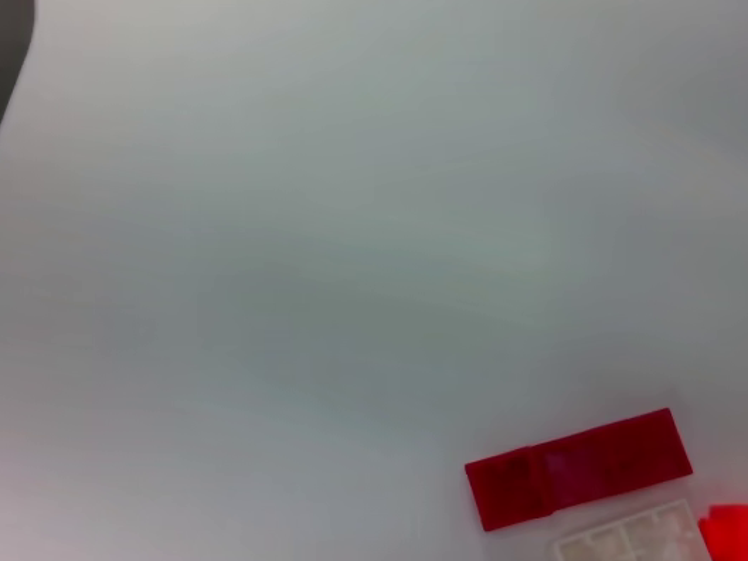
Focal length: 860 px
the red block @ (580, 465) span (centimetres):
5.0
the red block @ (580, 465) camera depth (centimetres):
19.9
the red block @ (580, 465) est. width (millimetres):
16
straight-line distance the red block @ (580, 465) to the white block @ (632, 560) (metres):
0.023
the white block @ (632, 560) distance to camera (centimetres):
19.2
